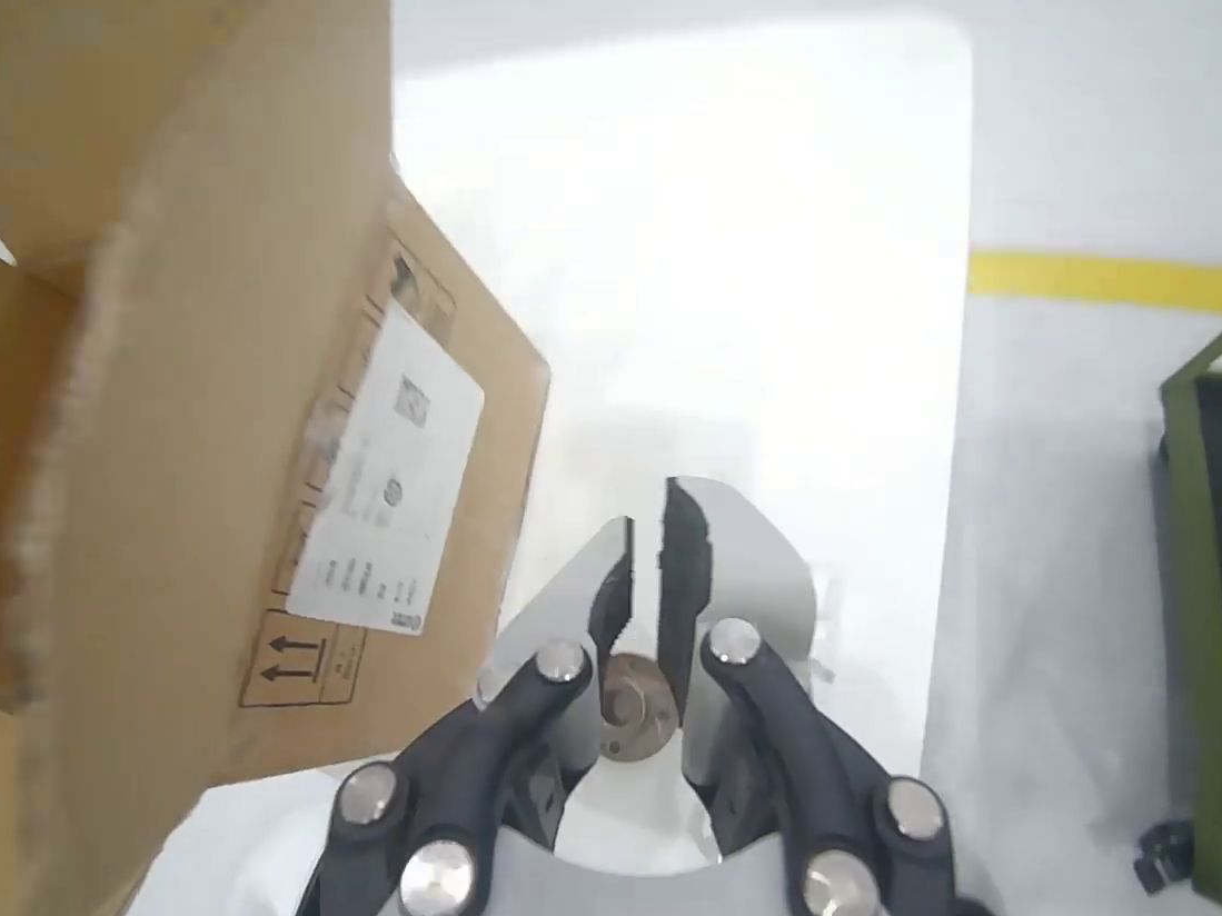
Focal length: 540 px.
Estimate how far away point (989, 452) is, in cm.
85.0
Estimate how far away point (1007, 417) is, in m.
0.857
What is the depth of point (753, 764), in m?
0.082
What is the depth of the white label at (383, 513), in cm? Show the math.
Real size ~ 13.0 cm
Edge pixels: (352, 623), (433, 339)
Apparent size = sqrt((433 - 352)**2 + (623 - 339)**2) = 295 px
Distance = focal length * real size / apparent size = 540 * 13.0 / 295 = 23.8 cm
